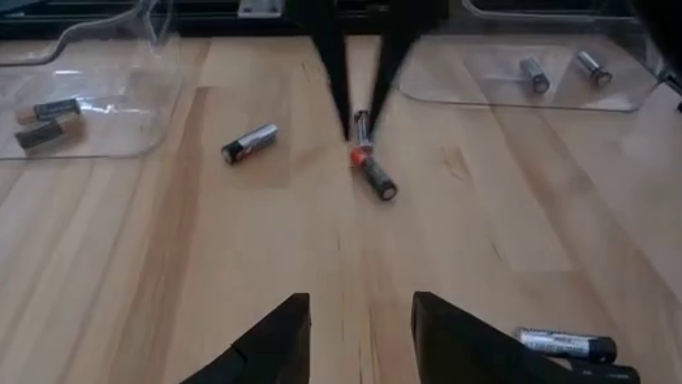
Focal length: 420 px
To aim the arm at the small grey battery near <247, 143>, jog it 6.7 cm to the left and 1.2 cm up.
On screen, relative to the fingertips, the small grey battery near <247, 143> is higher.
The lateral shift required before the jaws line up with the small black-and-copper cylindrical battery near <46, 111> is 23.9 cm to the left.
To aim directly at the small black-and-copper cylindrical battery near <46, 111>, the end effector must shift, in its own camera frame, up.
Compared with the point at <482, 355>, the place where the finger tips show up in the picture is higher.
